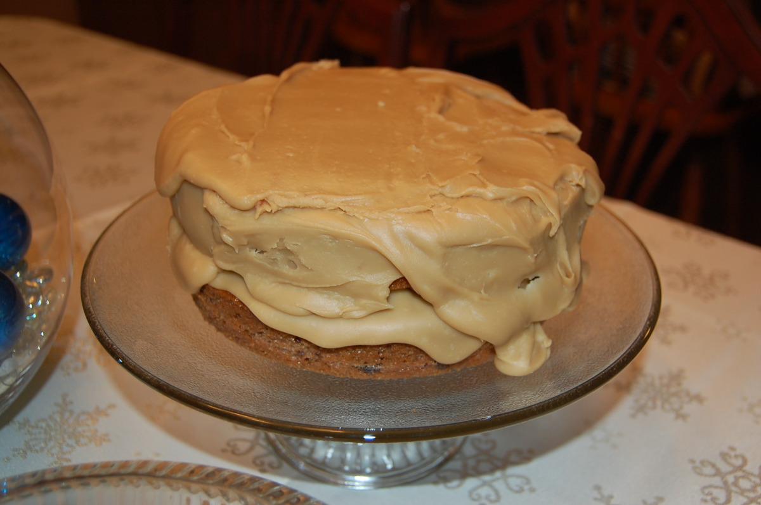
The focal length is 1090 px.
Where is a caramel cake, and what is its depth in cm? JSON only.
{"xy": [377, 219], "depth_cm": 54.3}
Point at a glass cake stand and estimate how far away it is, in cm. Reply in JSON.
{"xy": [355, 407], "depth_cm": 54.7}
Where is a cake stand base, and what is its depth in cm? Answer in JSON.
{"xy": [364, 459], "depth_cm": 61.7}
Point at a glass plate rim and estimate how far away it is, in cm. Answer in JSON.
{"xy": [381, 432], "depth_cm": 51.7}
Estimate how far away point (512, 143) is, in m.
0.623
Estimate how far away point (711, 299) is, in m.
0.762
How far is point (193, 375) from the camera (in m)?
0.555
